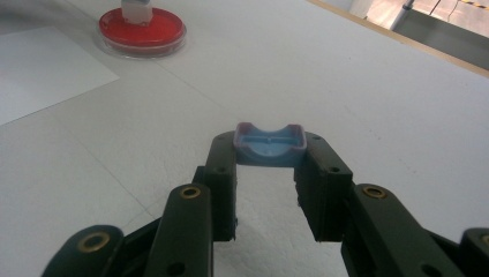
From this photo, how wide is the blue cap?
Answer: 0.5 in.
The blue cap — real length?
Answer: 0.9 in.
